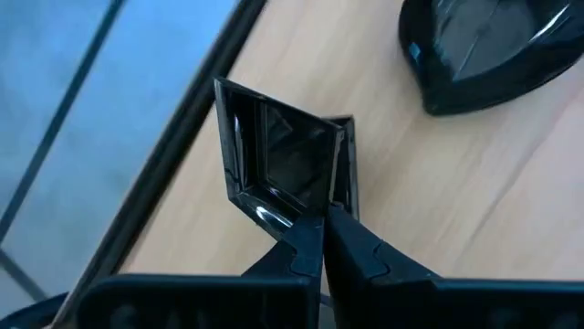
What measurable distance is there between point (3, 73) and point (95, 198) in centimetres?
68.7

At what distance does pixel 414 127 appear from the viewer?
7.55 inches

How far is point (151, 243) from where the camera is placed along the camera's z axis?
0.243 meters

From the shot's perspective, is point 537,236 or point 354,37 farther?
point 354,37

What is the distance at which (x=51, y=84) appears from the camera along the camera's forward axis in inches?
42.29

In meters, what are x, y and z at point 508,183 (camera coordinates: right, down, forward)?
(0.128, 0.010, 0.175)

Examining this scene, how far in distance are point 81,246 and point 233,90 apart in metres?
1.128

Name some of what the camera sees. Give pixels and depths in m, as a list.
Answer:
- raised-rim square plate (273, 160): 0.128 m

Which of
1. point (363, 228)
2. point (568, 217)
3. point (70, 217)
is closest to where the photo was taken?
point (363, 228)

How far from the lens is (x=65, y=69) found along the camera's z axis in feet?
3.467

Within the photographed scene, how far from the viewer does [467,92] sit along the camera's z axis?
0.521ft

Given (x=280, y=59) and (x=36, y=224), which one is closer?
(x=280, y=59)

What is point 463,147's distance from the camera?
0.183 m

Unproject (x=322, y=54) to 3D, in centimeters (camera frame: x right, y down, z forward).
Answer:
(2.0, -8.1, 21.2)

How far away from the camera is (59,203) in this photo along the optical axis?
101.0 cm

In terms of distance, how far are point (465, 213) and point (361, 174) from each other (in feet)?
0.221

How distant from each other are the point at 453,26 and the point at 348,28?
2.82 inches

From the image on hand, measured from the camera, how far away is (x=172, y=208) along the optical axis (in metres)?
0.238
